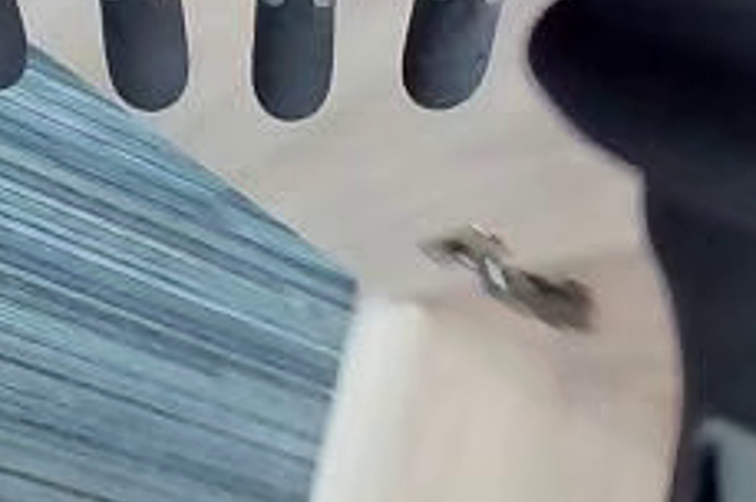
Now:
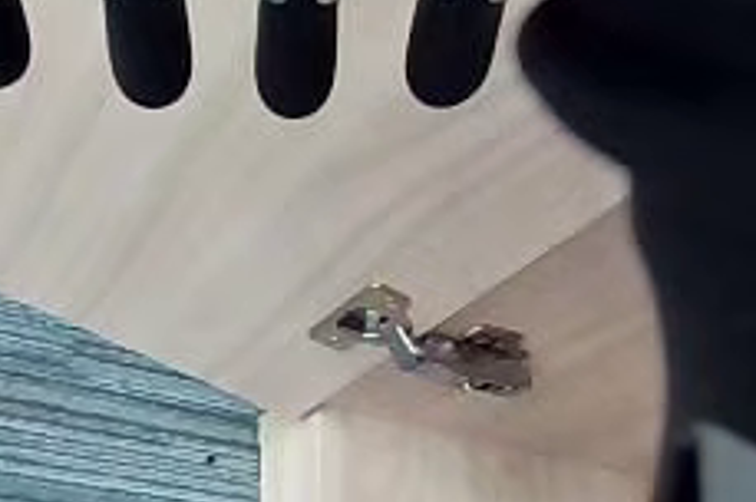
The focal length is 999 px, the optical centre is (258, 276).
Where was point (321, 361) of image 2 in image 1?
[423, 268]
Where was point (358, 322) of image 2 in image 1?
[461, 250]
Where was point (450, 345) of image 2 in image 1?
[527, 282]
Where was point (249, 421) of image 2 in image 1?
[348, 284]
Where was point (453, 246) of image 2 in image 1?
[555, 220]
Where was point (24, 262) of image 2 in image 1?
[208, 135]
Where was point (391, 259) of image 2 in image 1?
[502, 215]
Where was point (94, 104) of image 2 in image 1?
hidden
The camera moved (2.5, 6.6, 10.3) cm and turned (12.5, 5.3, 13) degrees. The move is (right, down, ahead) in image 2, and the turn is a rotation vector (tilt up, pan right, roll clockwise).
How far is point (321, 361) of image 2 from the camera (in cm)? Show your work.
In image 1: (423, 268)
Lens distortion: small
With the camera's turn undone = (423, 268) rotated by (-12.5, -5.3, -13) degrees = (351, 459)
Parallax in y = 459 - 361 = 98 px
Pixels from centre = 459 - 276 = 183 px
Depth = (focal length * move down - pixels from centre * move ahead) / parallax = (999 * 6.6 - 183 * 10.3) / 98 = (6593.4 - 1884.9) / 98 = 4708.5 / 98 = 48.0 cm
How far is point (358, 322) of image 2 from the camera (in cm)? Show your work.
In image 1: (461, 250)
Lens distortion: small
With the camera's turn undone = (461, 250) rotated by (-12.5, -5.3, -13) degrees = (383, 432)
Parallax in y = 432 - 322 = 110 px
Pixels from centre = 432 - 276 = 156 px
Depth = (focal length * move down - pixels from centre * move ahead) / parallax = (999 * 6.6 - 156 * 10.3) / 110 = (6593.4 - 1606.8) / 110 = 4986.6 / 110 = 45.3 cm
